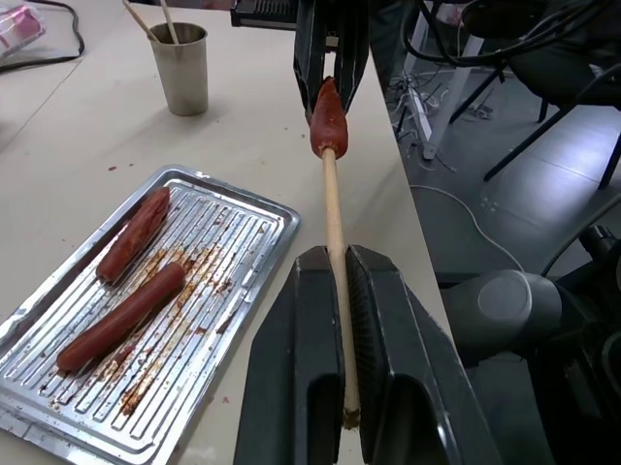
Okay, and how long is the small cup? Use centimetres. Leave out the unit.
10

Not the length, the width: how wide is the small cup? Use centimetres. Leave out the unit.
5

